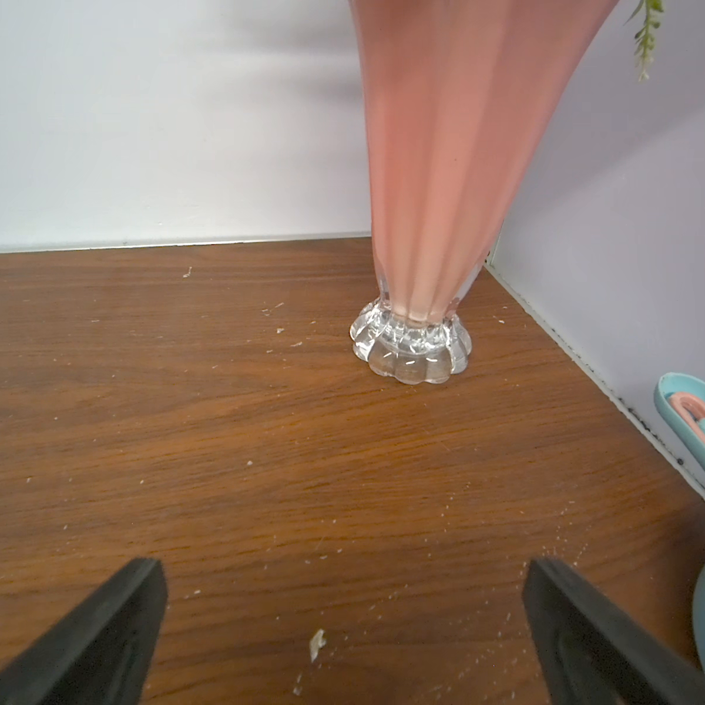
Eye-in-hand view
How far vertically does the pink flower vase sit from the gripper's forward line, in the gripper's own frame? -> Up by 11.3cm.
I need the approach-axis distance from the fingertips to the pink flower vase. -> 12.4cm.
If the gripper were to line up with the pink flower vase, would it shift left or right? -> Right.
